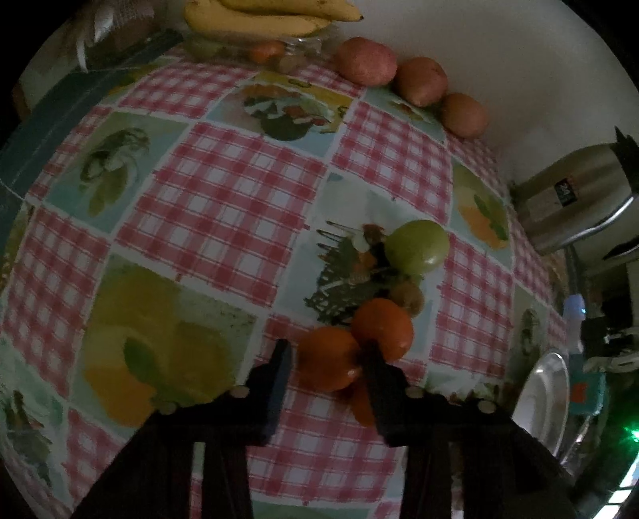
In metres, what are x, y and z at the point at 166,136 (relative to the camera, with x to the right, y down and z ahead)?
(-0.132, -0.121, 0.148)

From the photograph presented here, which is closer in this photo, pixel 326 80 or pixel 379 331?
pixel 379 331

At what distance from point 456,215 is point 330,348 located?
0.626ft

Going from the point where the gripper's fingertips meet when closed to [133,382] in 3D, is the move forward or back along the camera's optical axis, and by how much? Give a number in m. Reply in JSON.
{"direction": "back", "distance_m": 0.023}

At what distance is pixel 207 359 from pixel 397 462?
0.16 m

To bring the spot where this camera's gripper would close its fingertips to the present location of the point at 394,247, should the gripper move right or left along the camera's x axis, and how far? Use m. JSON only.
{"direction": "right", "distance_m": 0.048}

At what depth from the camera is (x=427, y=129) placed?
9.73 inches

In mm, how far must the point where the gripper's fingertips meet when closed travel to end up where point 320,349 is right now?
7

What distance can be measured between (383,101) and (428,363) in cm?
29.5

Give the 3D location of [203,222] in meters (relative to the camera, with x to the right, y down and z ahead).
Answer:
(-0.079, -0.038, 0.146)

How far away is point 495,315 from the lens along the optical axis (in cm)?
20.6

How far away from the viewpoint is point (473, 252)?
0.702 ft

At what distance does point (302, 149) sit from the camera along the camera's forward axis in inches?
7.13

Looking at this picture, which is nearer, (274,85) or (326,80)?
(274,85)

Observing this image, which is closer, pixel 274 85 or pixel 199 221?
pixel 199 221

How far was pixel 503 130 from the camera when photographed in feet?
0.89

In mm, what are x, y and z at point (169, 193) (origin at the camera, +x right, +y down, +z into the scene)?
(-109, -62, 142)

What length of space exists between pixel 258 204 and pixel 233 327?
85mm

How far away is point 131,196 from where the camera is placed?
0.432ft

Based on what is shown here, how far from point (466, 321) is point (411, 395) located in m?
0.16

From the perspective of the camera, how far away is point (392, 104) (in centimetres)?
24.3

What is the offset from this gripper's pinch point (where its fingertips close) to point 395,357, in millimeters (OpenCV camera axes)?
(41, 9, 2)

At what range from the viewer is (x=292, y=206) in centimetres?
16.7

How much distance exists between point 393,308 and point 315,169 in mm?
122

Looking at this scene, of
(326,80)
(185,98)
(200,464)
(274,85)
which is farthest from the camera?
(326,80)

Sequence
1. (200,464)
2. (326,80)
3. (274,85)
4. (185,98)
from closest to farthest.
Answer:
(200,464) < (185,98) < (274,85) < (326,80)

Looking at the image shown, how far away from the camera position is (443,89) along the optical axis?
0.23 metres
